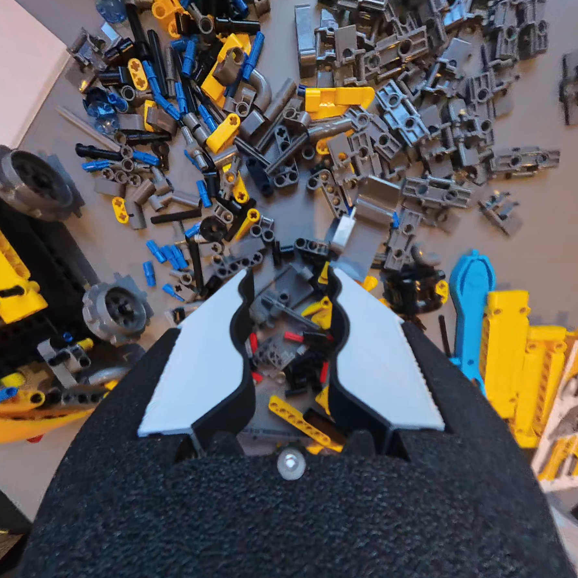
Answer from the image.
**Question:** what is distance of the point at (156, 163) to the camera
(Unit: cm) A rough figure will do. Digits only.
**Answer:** 16

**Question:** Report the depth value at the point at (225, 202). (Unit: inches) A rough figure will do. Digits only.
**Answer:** 6

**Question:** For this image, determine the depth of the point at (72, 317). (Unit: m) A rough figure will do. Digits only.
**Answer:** 0.16

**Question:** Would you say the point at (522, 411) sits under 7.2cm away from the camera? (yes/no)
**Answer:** no

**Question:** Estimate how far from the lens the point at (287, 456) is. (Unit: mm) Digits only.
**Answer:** 52

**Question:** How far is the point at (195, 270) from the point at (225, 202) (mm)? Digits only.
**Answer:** 47

